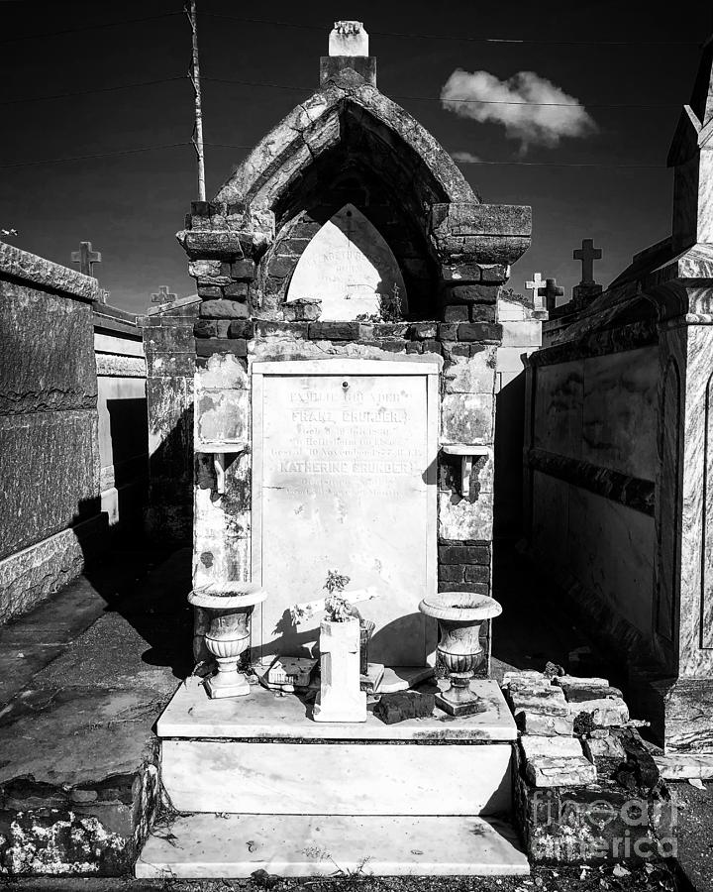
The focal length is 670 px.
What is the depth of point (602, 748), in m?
4.141
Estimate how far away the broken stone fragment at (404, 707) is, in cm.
433.0
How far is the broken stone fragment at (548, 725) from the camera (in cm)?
428.5
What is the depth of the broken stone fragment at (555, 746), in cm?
407.4
